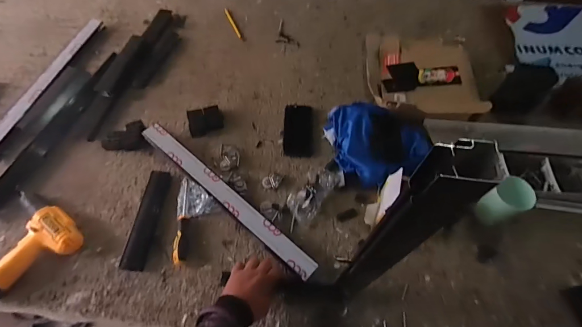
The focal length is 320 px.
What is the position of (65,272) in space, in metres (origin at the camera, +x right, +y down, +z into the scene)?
(-0.469, 0.227, 0.668)

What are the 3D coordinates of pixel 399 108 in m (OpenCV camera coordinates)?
(0.275, -0.139, 0.816)

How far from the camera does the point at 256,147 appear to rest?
2.809 feet

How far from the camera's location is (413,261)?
707 millimetres

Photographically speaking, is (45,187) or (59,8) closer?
(45,187)

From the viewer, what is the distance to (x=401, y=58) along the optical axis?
1009 millimetres

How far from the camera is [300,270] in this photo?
0.665 m

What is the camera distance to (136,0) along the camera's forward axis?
114.4 cm

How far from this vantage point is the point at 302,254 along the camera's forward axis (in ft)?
2.231

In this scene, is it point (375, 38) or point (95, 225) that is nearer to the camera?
point (95, 225)

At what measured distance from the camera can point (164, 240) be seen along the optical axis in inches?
28.23

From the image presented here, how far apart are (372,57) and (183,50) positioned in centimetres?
60.0

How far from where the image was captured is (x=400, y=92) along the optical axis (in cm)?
91.5

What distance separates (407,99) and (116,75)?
847mm

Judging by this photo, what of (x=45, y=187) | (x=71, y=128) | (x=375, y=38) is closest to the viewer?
(x=45, y=187)

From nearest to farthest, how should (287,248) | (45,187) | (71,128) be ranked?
1. (287,248)
2. (45,187)
3. (71,128)

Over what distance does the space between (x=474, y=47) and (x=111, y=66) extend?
1168 mm

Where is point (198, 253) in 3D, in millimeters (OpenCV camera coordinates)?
(-201, 196, 702)

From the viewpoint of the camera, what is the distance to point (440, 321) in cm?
63.8

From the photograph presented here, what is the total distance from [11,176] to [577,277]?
130.4cm

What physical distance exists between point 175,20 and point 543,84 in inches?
45.34

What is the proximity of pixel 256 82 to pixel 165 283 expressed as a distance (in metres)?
0.600

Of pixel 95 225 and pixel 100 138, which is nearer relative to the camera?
pixel 95 225
